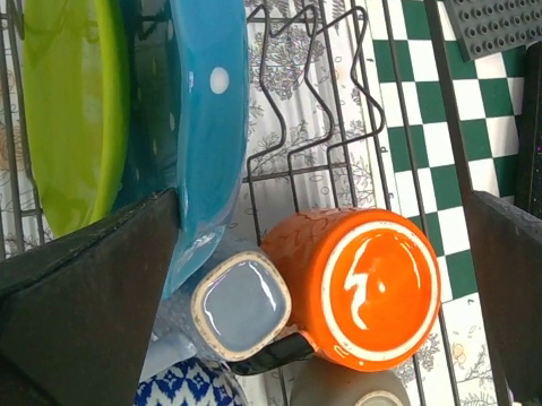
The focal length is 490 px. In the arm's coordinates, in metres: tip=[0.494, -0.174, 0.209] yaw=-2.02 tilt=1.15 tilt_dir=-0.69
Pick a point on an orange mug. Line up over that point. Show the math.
Orange mug: at (351, 253)
Going straight down, the gripper lands at: (186, 223)
Offset right in the picture ~ 0.061 m
Offset up in the picture ~ -0.017 m
Picture right, in the arm's axes = (cos(yaw), sin(yaw)) = (cos(-2.02), sin(-2.02)) = (-0.434, -0.901)
Picture up, in the arm's axes = (-sin(yaw), cos(yaw)) = (0.901, -0.434)
Move = offset right * picture right + offset up * picture up = 0.061 * (-0.434, -0.901) + (-0.017) * (0.901, -0.434) = (-0.042, -0.048) m
New position = tip + move = (0.494, -0.174) + (-0.042, -0.048) = (0.452, -0.222) m
Length of the move = sqrt((-0.042)**2 + (-0.048)**2) = 0.064 m
Lined up already (within 0.02 m)? 0.064 >= 0.02, so no
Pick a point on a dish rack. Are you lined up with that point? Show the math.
Dish rack: at (303, 171)
Going straight down, the gripper lands at: (186, 223)
Offset right in the picture ~ 0.081 m
Offset up in the picture ~ 0.040 m
Picture right, in the arm's axes = (cos(yaw), sin(yaw)) = (cos(-2.02), sin(-2.02)) = (-0.434, -0.901)
Picture up, in the arm's axes = (-sin(yaw), cos(yaw)) = (0.901, -0.434)
Move = offset right * picture right + offset up * picture up = 0.081 * (-0.434, -0.901) + 0.040 * (0.901, -0.434) = (0.001, -0.090) m
New position = tip + move = (0.494, -0.174) + (0.001, -0.090) = (0.495, -0.264) m
Length of the move = sqrt(0.001**2 + (-0.090)**2) = 0.090 m
Lined up (within 0.02 m)? 0.090 >= 0.02, so no
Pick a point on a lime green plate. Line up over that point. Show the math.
Lime green plate: at (74, 139)
Going straight down, the gripper lands at: (186, 223)
Offset right in the picture ~ -0.070 m
Offset up in the picture ~ 0.031 m
Picture right, in the arm's axes = (cos(yaw), sin(yaw)) = (cos(-2.02), sin(-2.02)) = (-0.434, -0.901)
Picture up, in the arm's axes = (-sin(yaw), cos(yaw)) = (0.901, -0.434)
Move = offset right * picture right + offset up * picture up = -0.070 * (-0.434, -0.901) + 0.031 * (0.901, -0.434) = (0.058, 0.050) m
New position = tip + move = (0.494, -0.174) + (0.058, 0.050) = (0.552, -0.124) m
Length of the move = sqrt(0.058**2 + 0.050**2) = 0.077 m
Lined up already (within 0.02 m)? 0.077 >= 0.02, so no
